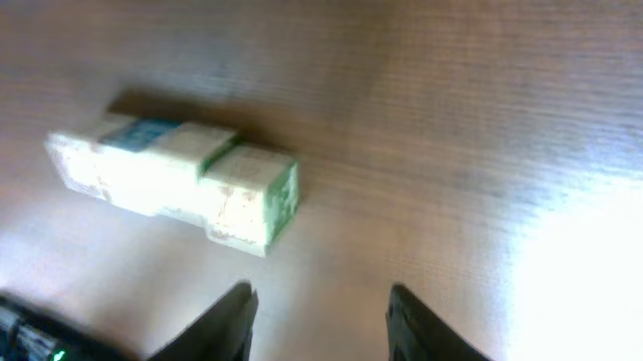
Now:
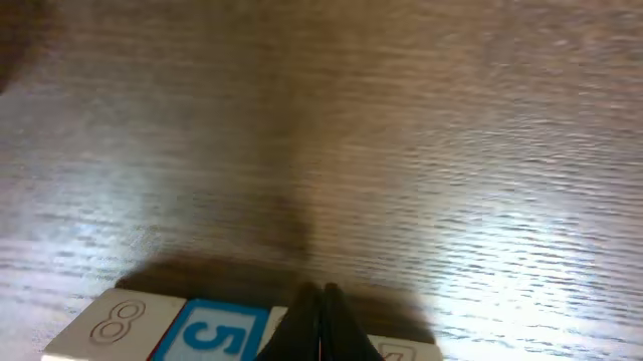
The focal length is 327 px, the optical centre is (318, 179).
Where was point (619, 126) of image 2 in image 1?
out of view
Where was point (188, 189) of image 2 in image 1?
[117, 32]
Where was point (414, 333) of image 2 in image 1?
[279, 151]
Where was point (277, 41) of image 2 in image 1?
out of view
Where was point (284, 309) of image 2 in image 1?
[194, 129]
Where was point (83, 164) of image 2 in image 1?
[63, 20]
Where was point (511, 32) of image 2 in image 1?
out of view
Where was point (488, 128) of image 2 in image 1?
out of view
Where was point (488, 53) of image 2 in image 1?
out of view
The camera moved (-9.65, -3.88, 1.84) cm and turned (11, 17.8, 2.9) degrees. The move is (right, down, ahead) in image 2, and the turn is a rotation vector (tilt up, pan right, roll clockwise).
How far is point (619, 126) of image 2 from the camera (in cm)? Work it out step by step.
In image 1: out of view, so can't triangulate
Depth ≈ 8.6 cm
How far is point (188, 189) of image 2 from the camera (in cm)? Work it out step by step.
In image 1: (117, 32)
Lens distortion: small
Without the rotation = (117, 32) rotated by (-11, -17.8, -2.9) degrees = (-46, 87)
Disparity in x = -46 - 188 = -234 px
Pixels from centre = -46 - 318 = -364 px
Depth = (focal length * move right - pixels from centre * move ahead) / disparity = (327 * (-9.65) - (-364) * 1.84) / (-234) = (-3155.55 - (-669.76)) / (-234) = -2485.79 / (-234) = 10.6 cm
